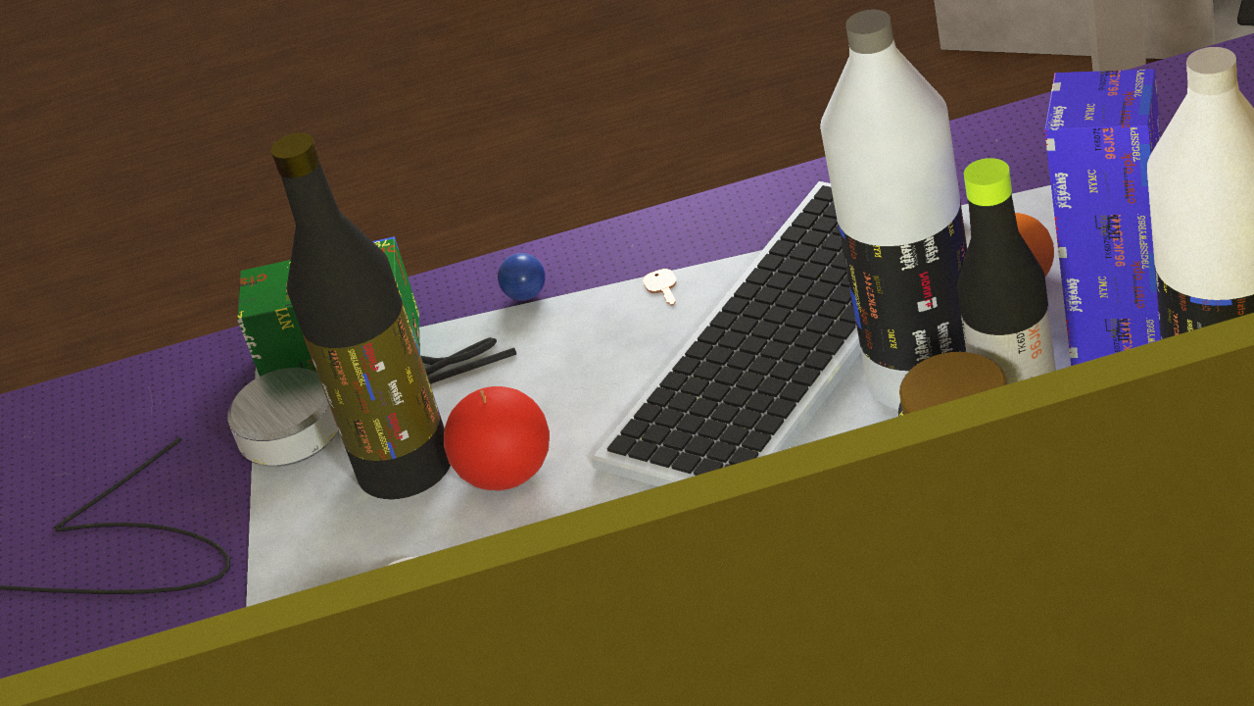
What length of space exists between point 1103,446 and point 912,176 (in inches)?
23.62

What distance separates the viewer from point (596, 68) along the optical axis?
12.137 ft

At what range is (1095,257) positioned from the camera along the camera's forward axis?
1.676 metres

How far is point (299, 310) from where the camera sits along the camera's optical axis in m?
1.692

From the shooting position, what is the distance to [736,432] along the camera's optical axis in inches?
68.68

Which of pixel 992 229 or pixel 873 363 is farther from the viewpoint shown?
pixel 873 363

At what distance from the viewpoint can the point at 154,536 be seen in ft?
5.963

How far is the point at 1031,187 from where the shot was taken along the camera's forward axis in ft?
6.338

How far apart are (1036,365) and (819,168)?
427 mm

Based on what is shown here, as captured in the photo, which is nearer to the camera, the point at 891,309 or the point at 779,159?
the point at 891,309

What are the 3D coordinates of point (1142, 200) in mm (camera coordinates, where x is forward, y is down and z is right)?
(1635, -105, 355)

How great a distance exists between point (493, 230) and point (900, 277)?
5.888 ft

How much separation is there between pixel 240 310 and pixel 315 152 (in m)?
0.284

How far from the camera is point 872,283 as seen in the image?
1.682 m

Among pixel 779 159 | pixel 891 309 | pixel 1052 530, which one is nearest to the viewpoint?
pixel 1052 530

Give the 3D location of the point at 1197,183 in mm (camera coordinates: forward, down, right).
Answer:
(1491, -106, 359)

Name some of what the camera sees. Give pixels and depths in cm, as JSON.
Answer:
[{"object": "can", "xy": [282, 418], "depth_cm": 183.8}, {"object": "box", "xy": [1104, 207], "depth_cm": 164.6}]

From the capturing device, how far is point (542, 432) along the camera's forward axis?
1.747 meters
